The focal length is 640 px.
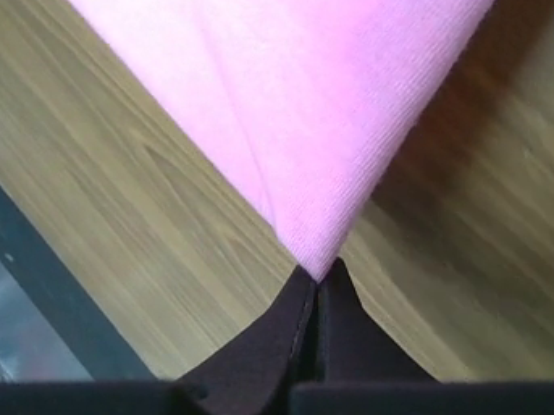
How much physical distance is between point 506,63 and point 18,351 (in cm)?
67.8

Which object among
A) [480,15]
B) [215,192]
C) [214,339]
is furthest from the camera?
[214,339]

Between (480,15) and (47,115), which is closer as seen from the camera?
(480,15)

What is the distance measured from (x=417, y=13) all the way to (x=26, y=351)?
641mm

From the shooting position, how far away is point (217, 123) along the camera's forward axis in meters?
0.148

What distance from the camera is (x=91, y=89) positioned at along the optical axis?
24.3 cm

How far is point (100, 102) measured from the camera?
0.241 meters

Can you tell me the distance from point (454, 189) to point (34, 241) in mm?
342

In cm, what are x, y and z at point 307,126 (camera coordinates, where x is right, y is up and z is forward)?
(0.6, 1.6, 12.3)

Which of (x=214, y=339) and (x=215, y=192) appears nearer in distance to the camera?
(x=215, y=192)

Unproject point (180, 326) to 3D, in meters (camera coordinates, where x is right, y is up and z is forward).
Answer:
(-0.044, -0.055, 0.304)

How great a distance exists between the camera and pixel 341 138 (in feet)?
0.383

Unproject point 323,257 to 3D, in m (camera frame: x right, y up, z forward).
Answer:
(0.010, -0.010, 0.128)

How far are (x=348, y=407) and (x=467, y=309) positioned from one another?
4.93 inches

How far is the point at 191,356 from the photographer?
31.4 cm

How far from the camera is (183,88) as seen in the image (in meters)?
0.151

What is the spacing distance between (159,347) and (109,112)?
0.150 metres

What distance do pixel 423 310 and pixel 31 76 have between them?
7.87 inches

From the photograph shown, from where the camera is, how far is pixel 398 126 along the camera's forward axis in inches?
4.33

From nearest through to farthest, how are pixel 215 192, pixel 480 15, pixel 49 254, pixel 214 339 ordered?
pixel 480 15
pixel 215 192
pixel 214 339
pixel 49 254

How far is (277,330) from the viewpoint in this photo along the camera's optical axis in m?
0.101

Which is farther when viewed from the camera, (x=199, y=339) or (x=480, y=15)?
(x=199, y=339)

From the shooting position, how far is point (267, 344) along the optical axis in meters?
0.095
